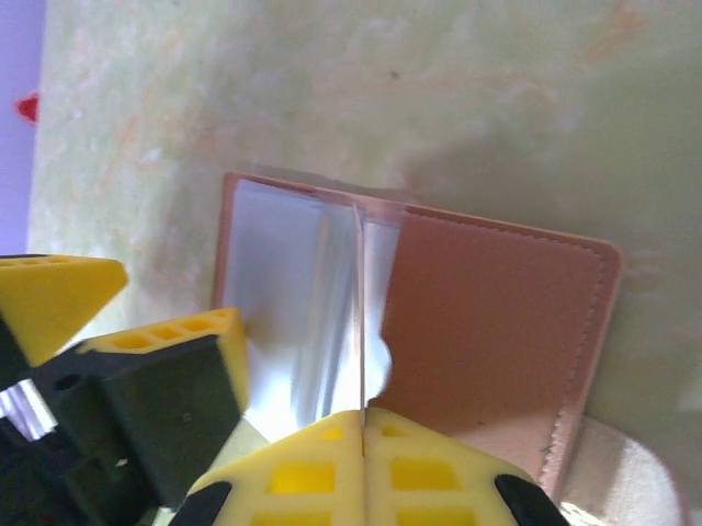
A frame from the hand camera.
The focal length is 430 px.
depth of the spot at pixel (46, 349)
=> Approximately 20.5 cm.
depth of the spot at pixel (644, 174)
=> Approximately 9.6 cm.
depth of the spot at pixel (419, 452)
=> Approximately 7.2 cm.
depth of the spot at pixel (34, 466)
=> Approximately 11.5 cm.
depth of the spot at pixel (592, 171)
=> Approximately 10.3 cm.
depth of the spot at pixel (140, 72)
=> Approximately 27.9 cm.
